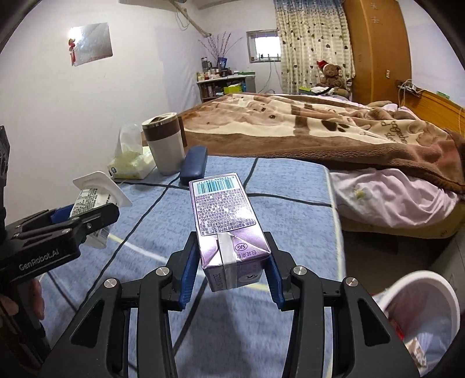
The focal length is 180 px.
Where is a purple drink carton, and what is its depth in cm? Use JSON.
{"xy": [234, 248], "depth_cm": 9.3}
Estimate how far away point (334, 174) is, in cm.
43.0
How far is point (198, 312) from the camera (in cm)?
16.5
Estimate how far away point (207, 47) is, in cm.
204.0
